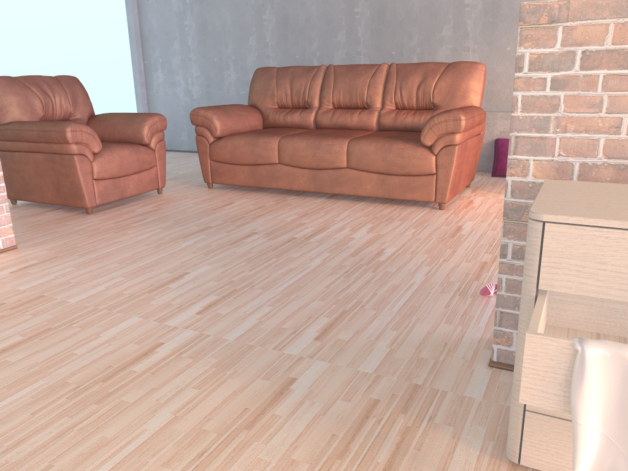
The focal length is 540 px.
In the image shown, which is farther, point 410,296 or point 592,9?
point 410,296

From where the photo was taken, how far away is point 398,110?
429 centimetres

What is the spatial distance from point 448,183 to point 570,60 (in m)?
2.17

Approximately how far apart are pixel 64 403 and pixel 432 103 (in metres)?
3.40

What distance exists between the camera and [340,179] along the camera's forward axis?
3893 millimetres

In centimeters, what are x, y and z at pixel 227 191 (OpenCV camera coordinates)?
(-70, -35, 436)

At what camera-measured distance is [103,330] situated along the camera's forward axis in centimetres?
200

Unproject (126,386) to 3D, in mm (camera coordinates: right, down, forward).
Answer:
(-565, 453, 1636)

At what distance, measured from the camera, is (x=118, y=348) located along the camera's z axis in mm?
1868

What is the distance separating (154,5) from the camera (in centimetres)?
633

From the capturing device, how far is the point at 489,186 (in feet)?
14.2

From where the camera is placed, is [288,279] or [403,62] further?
[403,62]

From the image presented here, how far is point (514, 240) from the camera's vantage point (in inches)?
61.8

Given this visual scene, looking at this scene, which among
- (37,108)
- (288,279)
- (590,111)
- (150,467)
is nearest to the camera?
(150,467)

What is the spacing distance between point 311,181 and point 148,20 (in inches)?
148

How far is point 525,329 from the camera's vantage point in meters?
1.17

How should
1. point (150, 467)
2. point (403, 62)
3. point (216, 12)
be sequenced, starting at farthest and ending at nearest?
point (216, 12)
point (403, 62)
point (150, 467)

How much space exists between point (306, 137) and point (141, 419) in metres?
2.81

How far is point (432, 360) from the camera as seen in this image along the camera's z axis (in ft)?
5.73

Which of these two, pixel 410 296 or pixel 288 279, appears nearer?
pixel 410 296

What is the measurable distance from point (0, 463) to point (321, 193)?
314cm

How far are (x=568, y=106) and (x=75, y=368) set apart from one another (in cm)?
165

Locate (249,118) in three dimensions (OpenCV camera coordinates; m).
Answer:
(-0.55, -1.00, 4.63)
